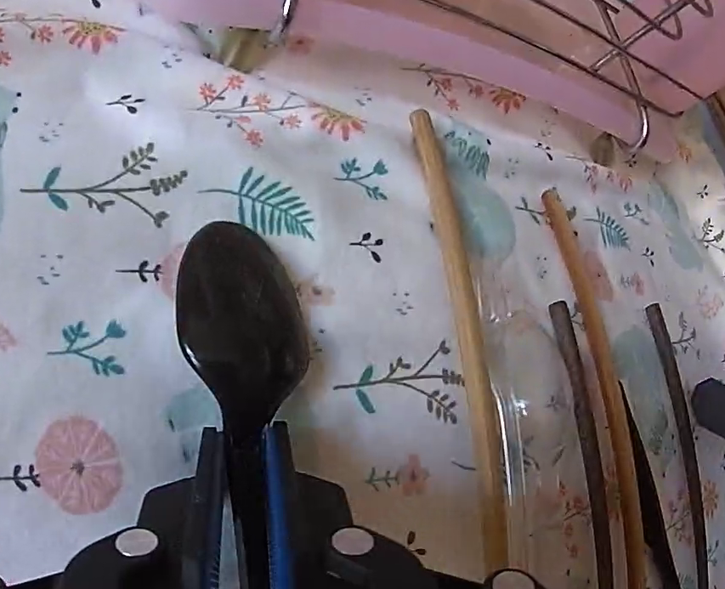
From the camera's viewpoint, the farther of the spot at pixel (292, 201) and the spot at pixel (290, 496) is the spot at pixel (292, 201).
The camera is separated from the spot at pixel (453, 124) by 19 cm.
In this image, the depth of the spot at pixel (596, 447) is roughly 17 cm.
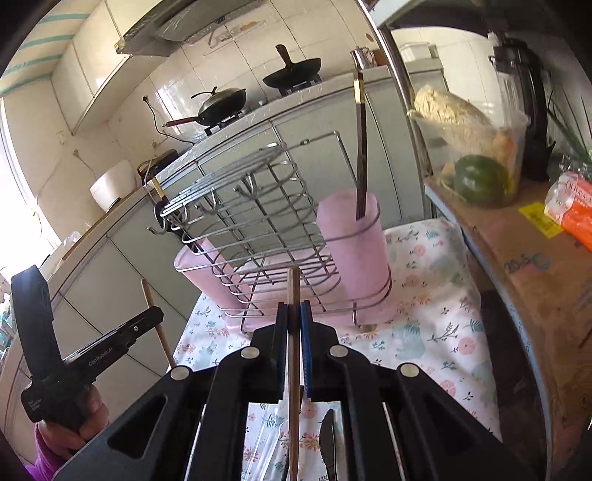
From the camera's viewpoint, the farther of the spot at pixel (359, 247) and the spot at pixel (250, 104) is the spot at pixel (250, 104).
The camera is separated from the spot at pixel (262, 69) by 104 cm.
In this image, the depth of the spot at pixel (407, 324) is roughly 25 cm.
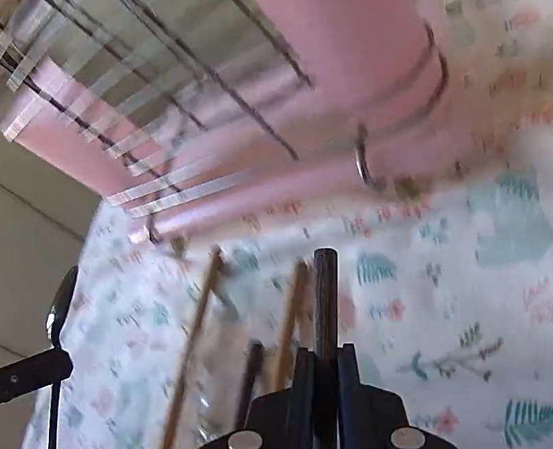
From the camera's viewpoint, the farther of the spot at pixel (396, 82) and the spot at pixel (286, 96) is the spot at pixel (286, 96).
The camera is separated from the spot at pixel (89, 328) by 35 cm.
In this image, the depth of the spot at pixel (498, 164) is roughly 19 cm.
